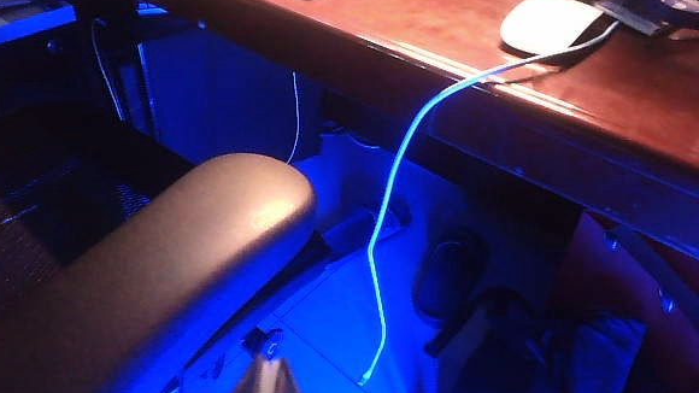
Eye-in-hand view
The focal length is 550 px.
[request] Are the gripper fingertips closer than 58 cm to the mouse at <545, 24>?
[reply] Yes.
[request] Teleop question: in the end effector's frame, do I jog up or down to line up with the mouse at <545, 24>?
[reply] Down.
